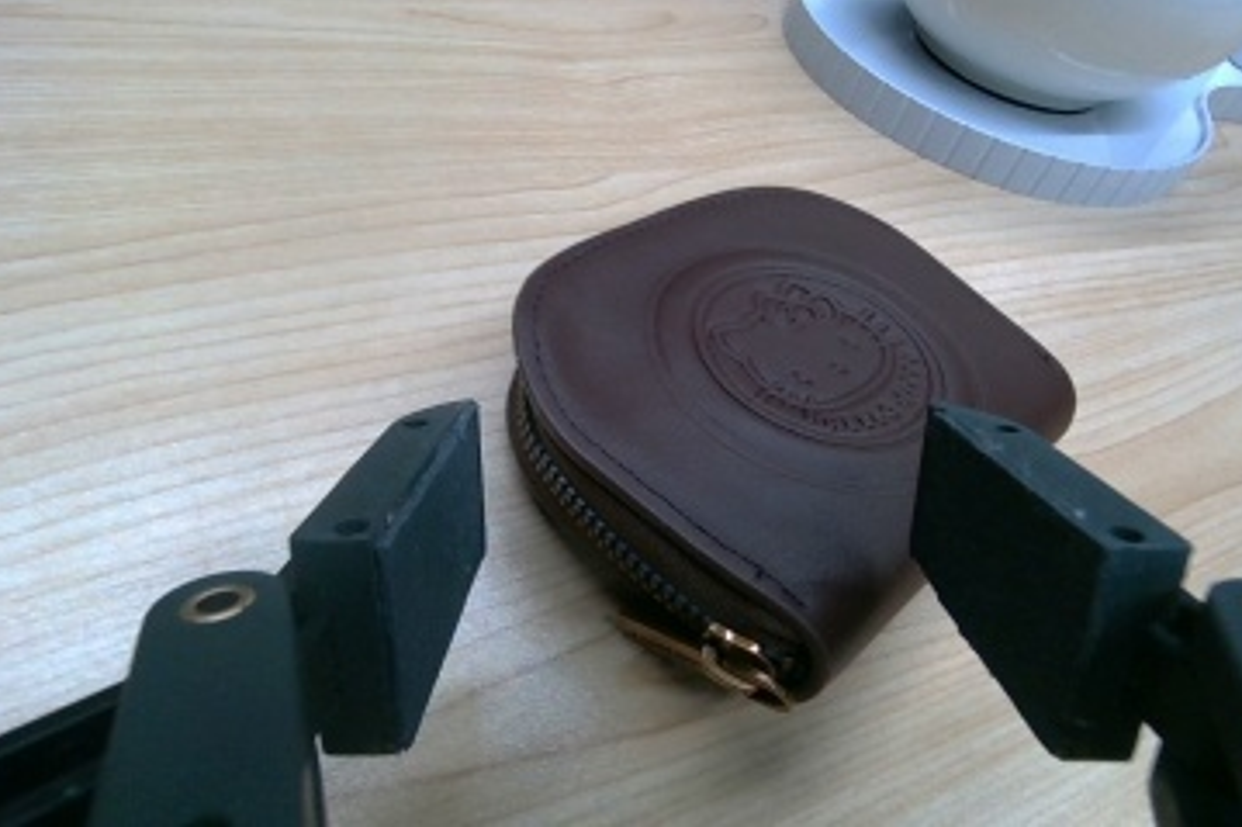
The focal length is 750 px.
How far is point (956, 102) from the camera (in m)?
0.25
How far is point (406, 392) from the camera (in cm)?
15.2
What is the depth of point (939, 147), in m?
0.25
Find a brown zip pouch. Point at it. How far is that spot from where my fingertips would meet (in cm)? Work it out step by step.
Where the fingertips would meet: pixel (694, 462), depth ≈ 11.4 cm
Brown zip pouch: pixel (745, 337), depth ≈ 14.0 cm
Forward = object depth - fingertip depth = 14.0 - 11.4 = 2.6 cm
Right of the fingertips ≈ 1.2 cm
Down from the fingertips ≈ -2.1 cm
Distance = sqrt(forward^2 + right^2 + down^2) = sqrt(2.6^2 + 1.2^2 + (-2.1)^2) = 3.6 cm
